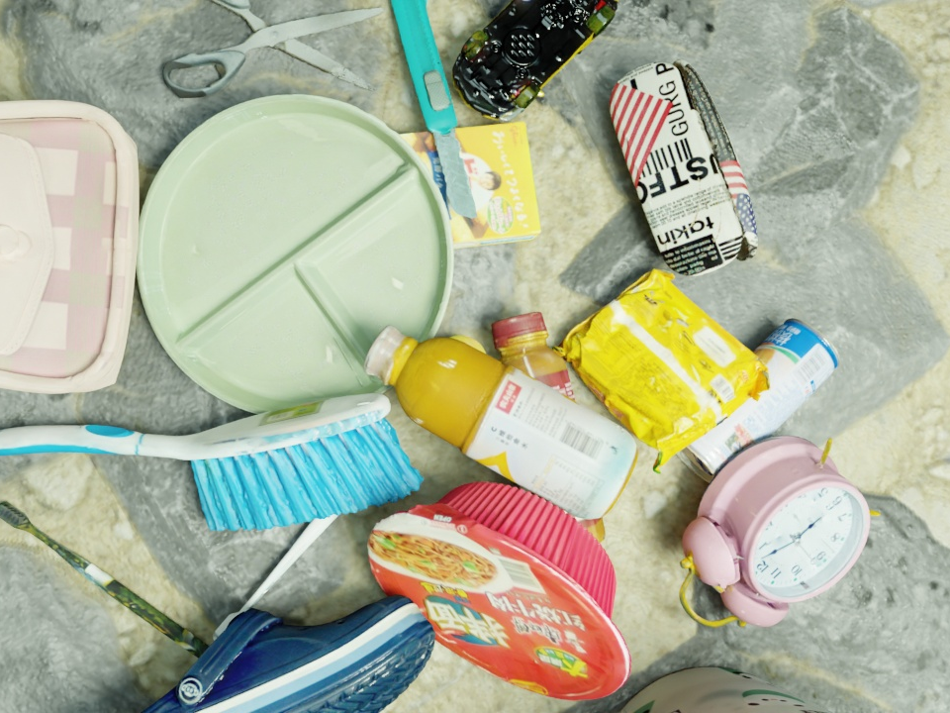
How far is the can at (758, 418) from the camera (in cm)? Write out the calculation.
Endpoints: (820, 335), (690, 467)
Physical size ≈ 14.1 cm
Size in pixels = √((820 − 690)² + (467 − 335)²) = 185 px
Focal length ≈ 910 px
Distance from the camera = focal length × physical size / size in pixels = 910 × 14.1 / 185 = 69.4 cm
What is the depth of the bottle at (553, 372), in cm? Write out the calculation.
Endpoints: (496, 320), (603, 539)
Physical size ≈ 18.0 cm
Size in pixels = √((603 − 496)² + (539 − 320)²) = 244 px
Distance from the camera = focal length × physical size / size in pixels = 910 × 18.0 / 244 = 67.1 cm
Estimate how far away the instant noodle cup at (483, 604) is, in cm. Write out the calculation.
Endpoints: (373, 527), (630, 670)
Physical size ≈ 20.1 cm
Size in pixels = √((630 − 373)² + (670 − 527)²) = 294 px
Distance from the camera = focal length × physical size / size in pixels = 910 × 20.1 / 294 = 62.2 cm
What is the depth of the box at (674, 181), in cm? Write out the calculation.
Endpoints: (645, 64), (720, 267)
Physical size ≈ 16.6 cm
Size in pixels = √((720 − 645)² + (267 − 64)²) = 216 px
Distance from the camera = focal length × physical size / size in pixels = 910 × 16.6 / 216 = 69.9 cm
